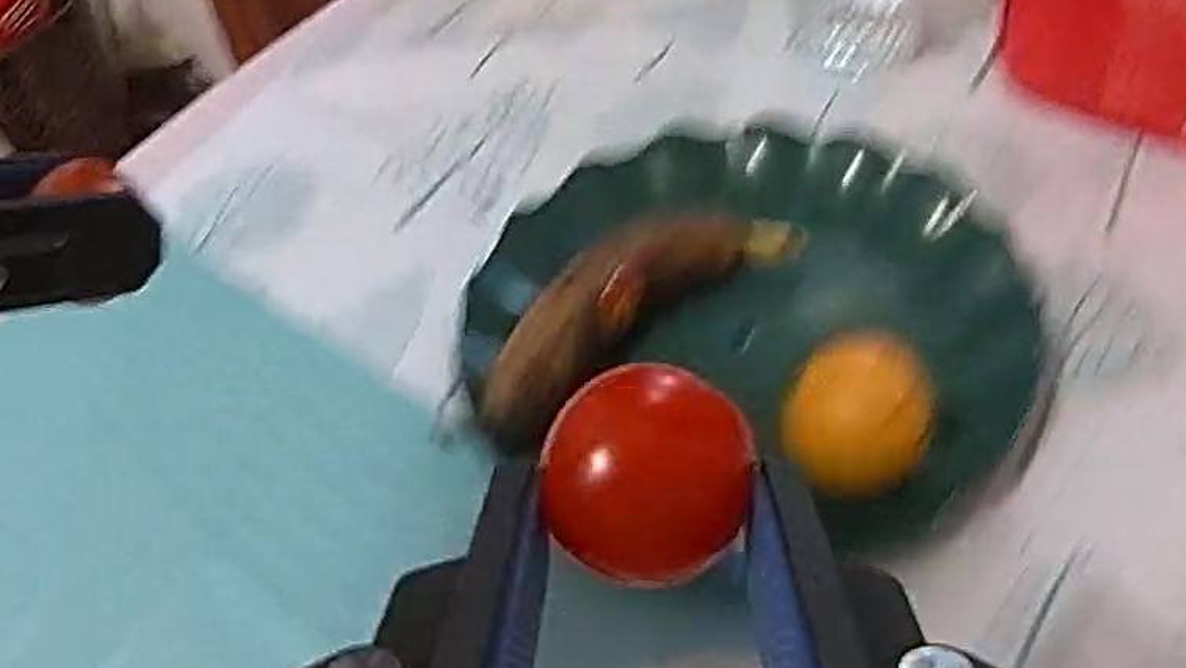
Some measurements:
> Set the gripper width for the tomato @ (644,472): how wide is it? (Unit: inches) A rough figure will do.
About 1 inch.
